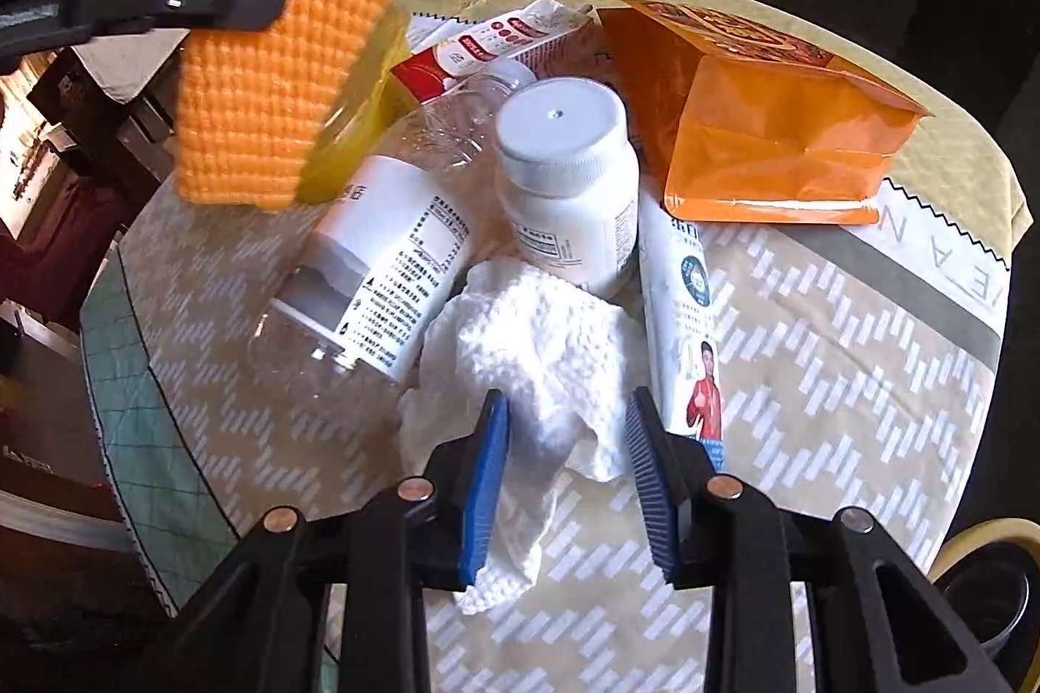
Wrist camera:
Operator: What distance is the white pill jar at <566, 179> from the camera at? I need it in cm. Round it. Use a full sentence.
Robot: The estimated depth of the white pill jar at <566, 179> from the camera is 12 cm.
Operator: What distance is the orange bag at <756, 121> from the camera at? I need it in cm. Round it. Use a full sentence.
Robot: The estimated depth of the orange bag at <756, 121> from the camera is 15 cm.
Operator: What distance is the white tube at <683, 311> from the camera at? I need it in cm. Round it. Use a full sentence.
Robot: The estimated depth of the white tube at <683, 311> from the camera is 15 cm.
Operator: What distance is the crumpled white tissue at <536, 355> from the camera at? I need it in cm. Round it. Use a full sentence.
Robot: The estimated depth of the crumpled white tissue at <536, 355> from the camera is 14 cm.
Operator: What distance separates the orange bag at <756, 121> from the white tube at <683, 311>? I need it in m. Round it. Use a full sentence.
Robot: Between the orange bag at <756, 121> and the white tube at <683, 311>, the distance is 0.08 m.
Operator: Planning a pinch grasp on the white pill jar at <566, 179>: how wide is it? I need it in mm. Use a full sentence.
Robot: The estimated width of the white pill jar at <566, 179> is 44 mm.
